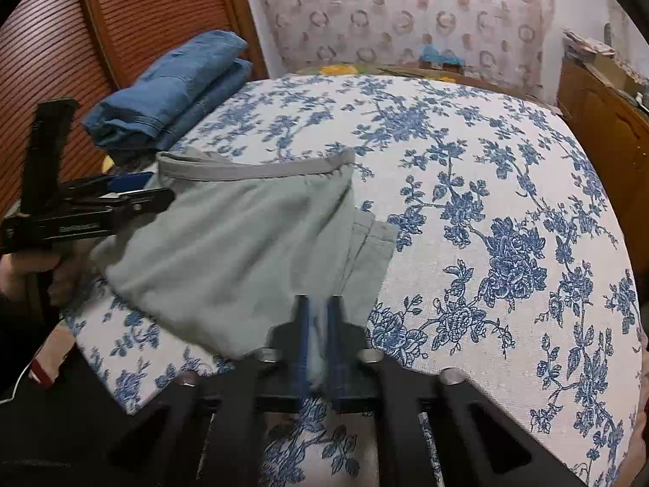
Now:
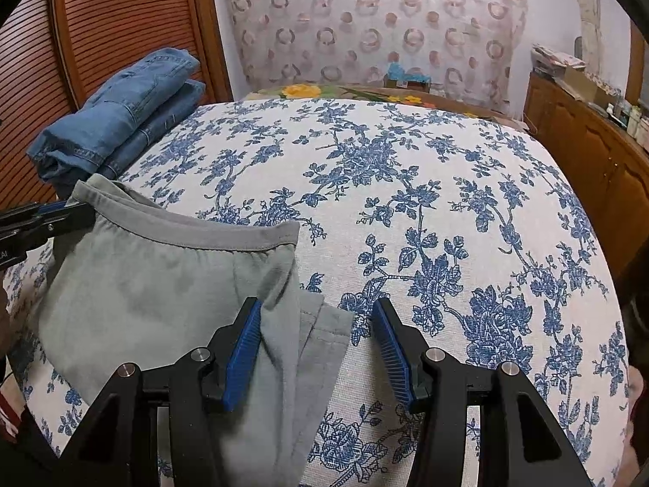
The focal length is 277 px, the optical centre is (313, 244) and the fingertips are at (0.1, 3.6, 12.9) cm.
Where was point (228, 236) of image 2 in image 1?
[296, 166]
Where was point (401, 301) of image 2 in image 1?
[435, 222]
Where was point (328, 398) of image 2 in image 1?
[378, 290]
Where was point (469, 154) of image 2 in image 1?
[493, 122]
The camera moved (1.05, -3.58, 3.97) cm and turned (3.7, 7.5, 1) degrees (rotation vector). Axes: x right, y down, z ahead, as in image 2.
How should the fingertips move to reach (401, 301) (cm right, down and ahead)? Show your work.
In image 1: (435, 222)
Lens distortion: too large to triangulate
Depth ≈ 14.4 cm
Right of the camera ≈ 4.8 cm
Down from the camera ≈ 3.1 cm
From the fingertips = (right, down, depth) − fingertips = (4.8, 3.1, 14.4) − (0.1, 3.6, 12.9) = (4.7, -0.5, 1.5) cm
Would closing now pinch that exact spot? no
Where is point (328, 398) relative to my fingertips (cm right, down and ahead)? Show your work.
In image 1: (378, 290)
Lens distortion: too large to triangulate
Depth ≈ 11.3 cm
Right of the camera ≈ 0.7 cm
Down from the camera ≈ 7.1 cm
From the fingertips = (right, down, depth) − fingertips = (0.7, 7.1, 11.3) − (0.1, 3.6, 12.9) = (0.6, 3.5, -1.6) cm
Would closing now pinch that exact spot? no
